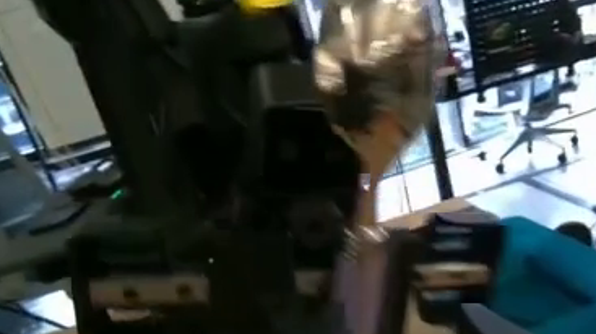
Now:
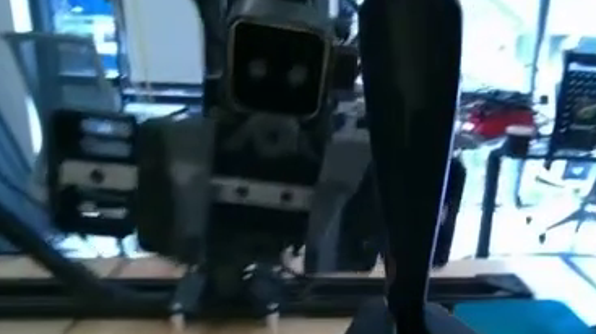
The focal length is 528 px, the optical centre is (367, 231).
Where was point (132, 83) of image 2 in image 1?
[51, 152]
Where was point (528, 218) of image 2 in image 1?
[481, 153]
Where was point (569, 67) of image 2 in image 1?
out of view
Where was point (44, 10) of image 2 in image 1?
out of view
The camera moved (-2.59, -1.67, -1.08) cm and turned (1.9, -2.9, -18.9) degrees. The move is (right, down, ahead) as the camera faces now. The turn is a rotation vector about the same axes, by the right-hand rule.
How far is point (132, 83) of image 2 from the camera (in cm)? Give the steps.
Match in image 1: (51, 152)
Lens distortion: small
Corrected for the turn = (51, 152) rotated by (-1.9, 2.9, 18.9) degrees = (126, 81)
Shift in x = 126 − 132 = -6 px, too small to triangulate
Estimated depth ≈ 293.3 cm
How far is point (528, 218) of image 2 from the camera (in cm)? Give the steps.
Match in image 1: (481, 153)
Lens distortion: small
Corrected for the turn = (481, 153) rotated by (-1.9, 2.9, 18.9) degrees = (525, 215)
Shift in x = 525 − 528 = -3 px, too small to triangulate
Estimated depth ≈ 361.5 cm
